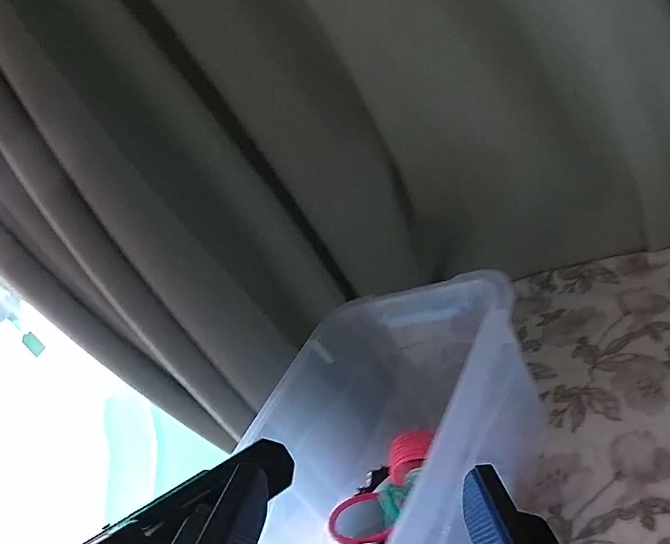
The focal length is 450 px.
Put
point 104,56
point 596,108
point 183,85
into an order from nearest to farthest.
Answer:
point 596,108 < point 104,56 < point 183,85

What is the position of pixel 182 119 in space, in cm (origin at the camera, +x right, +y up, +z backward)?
(-16.9, 17.5, -46.5)

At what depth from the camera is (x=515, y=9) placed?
33.9 centimetres

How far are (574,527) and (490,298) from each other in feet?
0.637

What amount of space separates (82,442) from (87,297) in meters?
1.079

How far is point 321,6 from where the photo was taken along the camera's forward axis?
408 millimetres

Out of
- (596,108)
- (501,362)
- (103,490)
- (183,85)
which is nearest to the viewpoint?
(501,362)

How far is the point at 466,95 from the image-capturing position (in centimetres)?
41.9

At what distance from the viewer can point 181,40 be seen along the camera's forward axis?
0.465 meters

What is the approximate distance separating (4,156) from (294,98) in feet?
1.038

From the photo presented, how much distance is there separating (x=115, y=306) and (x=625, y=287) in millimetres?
536

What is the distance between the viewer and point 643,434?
0.962ft

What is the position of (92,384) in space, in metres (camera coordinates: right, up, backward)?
(-0.782, -0.329, -1.263)

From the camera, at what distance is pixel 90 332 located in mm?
434

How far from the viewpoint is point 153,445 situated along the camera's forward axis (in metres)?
1.039

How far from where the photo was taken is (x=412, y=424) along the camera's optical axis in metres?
0.483

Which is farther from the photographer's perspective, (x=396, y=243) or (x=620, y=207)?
(x=396, y=243)

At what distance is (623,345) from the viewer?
0.382 meters

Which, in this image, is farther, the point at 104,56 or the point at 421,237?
the point at 421,237

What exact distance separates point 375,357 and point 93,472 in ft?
4.036

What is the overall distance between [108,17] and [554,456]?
65.4 cm

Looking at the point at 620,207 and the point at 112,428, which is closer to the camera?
the point at 620,207

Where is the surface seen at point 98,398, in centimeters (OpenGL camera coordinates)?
(-76.9, -37.4, -126.9)
